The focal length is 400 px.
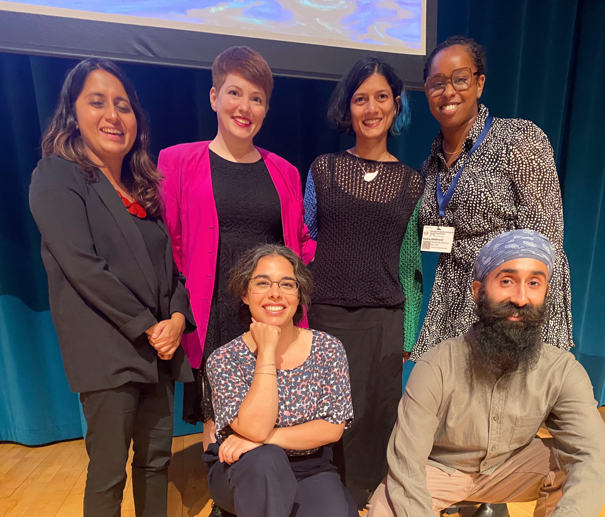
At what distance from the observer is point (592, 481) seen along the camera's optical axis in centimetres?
112

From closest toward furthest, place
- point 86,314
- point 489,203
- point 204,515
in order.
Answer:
1. point 86,314
2. point 489,203
3. point 204,515

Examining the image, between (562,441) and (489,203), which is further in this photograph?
(489,203)

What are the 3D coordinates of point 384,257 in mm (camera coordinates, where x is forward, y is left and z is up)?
(1631, -337, 3)

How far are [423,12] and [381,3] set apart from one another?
249 millimetres

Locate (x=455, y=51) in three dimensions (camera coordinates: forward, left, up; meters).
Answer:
(1.55, -0.60, 0.81)

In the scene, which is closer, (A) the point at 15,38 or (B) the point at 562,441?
(B) the point at 562,441

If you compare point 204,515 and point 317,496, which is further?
point 204,515

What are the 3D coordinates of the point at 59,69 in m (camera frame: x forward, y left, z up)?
(1.96, 1.21, 0.94)

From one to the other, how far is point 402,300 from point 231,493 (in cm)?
96

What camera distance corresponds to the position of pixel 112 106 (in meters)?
1.24

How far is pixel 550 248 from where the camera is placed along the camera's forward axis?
1240 mm

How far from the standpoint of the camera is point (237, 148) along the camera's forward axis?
5.09 ft

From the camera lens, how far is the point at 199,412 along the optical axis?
161cm

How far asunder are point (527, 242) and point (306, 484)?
1010mm

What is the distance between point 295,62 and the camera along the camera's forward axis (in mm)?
1953

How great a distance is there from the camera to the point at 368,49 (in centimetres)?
208

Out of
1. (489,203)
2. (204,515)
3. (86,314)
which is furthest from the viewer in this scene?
(204,515)

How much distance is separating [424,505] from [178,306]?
97cm

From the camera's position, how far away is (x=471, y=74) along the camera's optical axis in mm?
1562

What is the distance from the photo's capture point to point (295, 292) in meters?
1.32

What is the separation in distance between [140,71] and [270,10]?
2.40 feet

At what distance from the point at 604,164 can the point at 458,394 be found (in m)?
2.44
